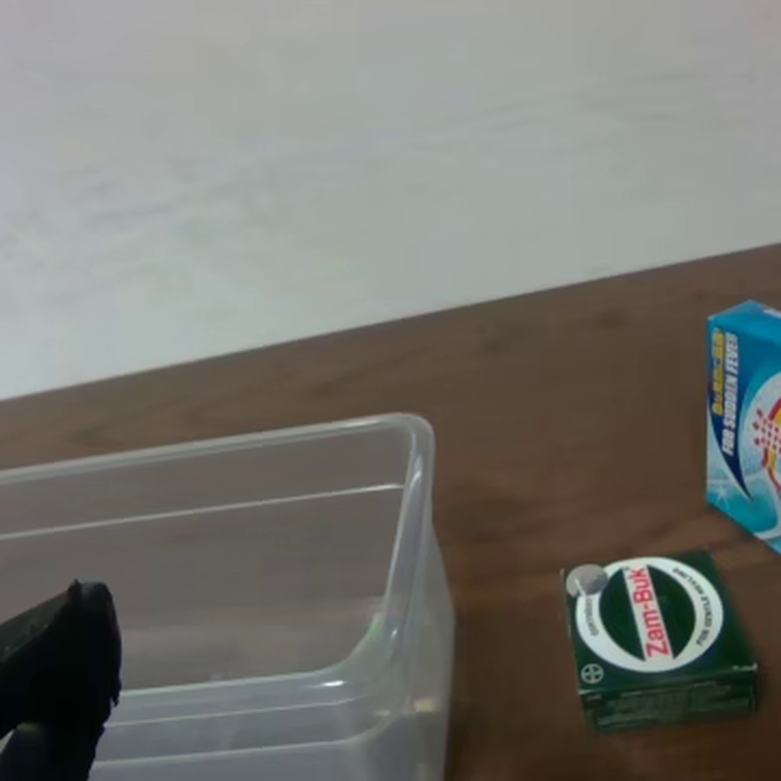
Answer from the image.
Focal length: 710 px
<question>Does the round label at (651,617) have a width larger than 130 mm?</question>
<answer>no</answer>
